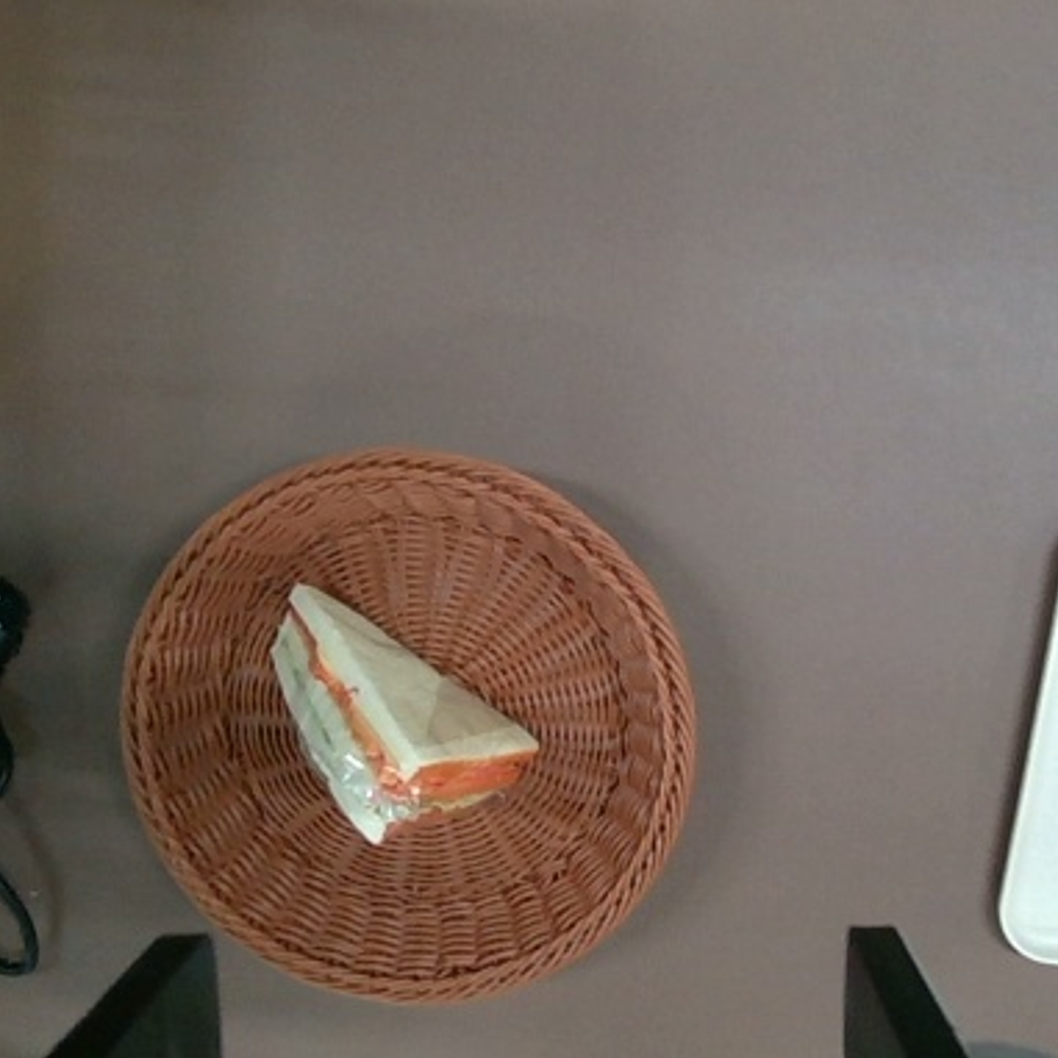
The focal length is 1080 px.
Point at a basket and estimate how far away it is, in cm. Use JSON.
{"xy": [606, 740], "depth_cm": 59.0}
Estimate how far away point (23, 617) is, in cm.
57.9
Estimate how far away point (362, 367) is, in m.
0.572
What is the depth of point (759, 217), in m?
0.561
